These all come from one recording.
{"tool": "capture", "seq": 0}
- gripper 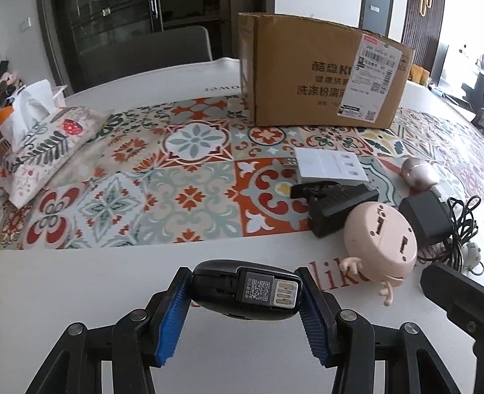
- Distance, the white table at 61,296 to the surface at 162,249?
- 11.4cm
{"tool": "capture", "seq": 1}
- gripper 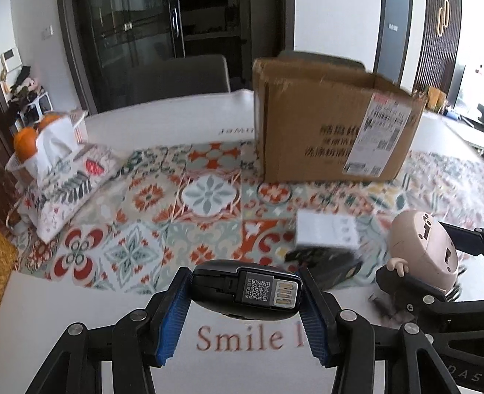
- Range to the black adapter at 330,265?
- 20.5cm
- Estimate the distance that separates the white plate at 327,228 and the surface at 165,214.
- 20.7cm
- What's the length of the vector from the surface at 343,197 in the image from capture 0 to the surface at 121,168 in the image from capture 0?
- 24.8cm
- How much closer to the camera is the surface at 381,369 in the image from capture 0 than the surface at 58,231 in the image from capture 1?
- 15.7cm
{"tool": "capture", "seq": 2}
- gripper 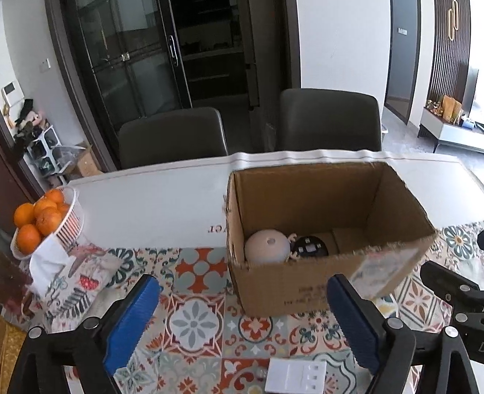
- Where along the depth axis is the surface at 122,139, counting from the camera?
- 67.3cm
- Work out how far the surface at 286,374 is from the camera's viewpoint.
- 21.5cm
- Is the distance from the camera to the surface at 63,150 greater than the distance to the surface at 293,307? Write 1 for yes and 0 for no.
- 1
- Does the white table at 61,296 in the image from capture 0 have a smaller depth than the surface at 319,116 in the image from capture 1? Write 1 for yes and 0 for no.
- 1
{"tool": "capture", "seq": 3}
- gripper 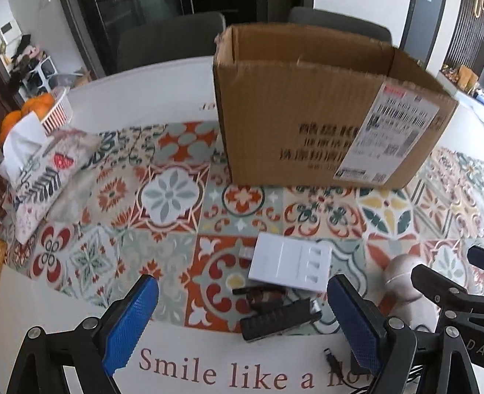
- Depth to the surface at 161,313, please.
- 19.6cm
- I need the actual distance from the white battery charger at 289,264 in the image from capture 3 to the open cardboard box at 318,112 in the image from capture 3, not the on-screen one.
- 13.8cm
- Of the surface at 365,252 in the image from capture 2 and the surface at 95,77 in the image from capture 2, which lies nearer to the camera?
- the surface at 365,252 in the image from capture 2
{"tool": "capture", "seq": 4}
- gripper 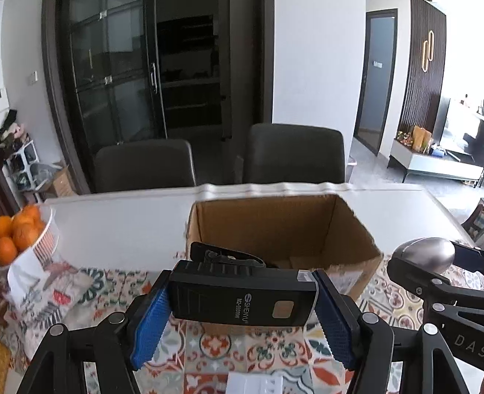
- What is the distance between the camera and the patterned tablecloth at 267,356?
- 27.2cm
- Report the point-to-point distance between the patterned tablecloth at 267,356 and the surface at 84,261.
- 43.7cm
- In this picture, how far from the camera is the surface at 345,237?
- 32.5cm
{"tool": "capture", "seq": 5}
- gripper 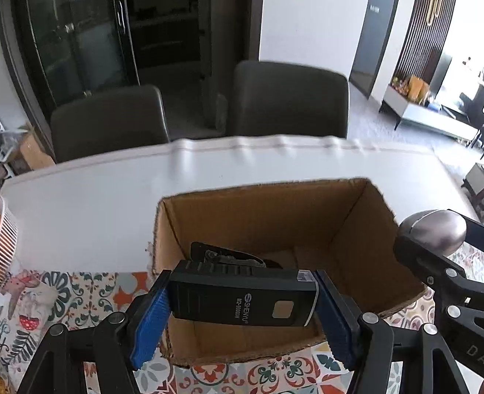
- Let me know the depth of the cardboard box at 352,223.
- 27.4cm
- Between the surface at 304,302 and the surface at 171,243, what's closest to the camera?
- the surface at 304,302
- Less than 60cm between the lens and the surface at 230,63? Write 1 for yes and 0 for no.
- 0
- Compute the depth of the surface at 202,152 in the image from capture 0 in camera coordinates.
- 26.5cm
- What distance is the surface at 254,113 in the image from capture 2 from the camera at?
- 161.1cm
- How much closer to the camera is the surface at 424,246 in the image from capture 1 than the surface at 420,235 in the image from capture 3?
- 11.5cm
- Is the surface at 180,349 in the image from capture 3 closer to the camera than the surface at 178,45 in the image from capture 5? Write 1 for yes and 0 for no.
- 1
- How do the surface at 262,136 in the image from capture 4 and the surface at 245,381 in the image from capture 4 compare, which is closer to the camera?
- the surface at 245,381 in the image from capture 4
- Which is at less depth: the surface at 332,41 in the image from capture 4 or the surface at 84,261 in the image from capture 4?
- the surface at 84,261 in the image from capture 4
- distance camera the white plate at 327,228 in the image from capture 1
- 24.9cm
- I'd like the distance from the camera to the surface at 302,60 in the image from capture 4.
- 115.1cm
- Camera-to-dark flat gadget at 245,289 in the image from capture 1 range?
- 8.4cm
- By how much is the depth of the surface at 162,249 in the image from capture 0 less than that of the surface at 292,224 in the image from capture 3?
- 6.3cm
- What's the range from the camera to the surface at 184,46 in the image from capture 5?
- 245.4cm
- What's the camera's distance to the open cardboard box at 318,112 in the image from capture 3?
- 17.1cm
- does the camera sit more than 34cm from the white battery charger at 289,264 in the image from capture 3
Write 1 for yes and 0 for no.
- 0
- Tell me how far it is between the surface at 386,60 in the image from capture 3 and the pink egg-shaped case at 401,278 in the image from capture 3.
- 28.4cm
